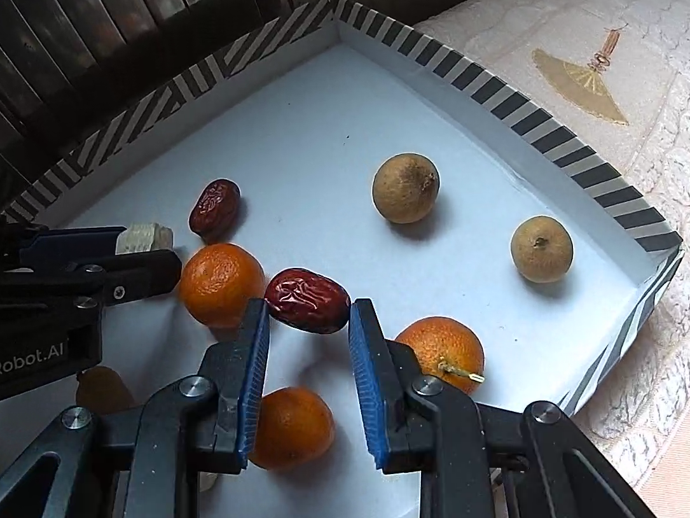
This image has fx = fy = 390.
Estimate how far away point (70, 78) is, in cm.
20.1
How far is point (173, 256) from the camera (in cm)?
15.7
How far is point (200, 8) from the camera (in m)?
0.217
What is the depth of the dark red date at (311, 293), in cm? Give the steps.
Physical size ≈ 1.9 cm
Edge pixels: (297, 328), (319, 275)
Size in pixels = sqrt((319 - 297)^2 + (328 - 275)^2) = 57 px
Depth = focal length * physical size / size in pixels = 390 * 1.9 / 57 = 13.0 cm
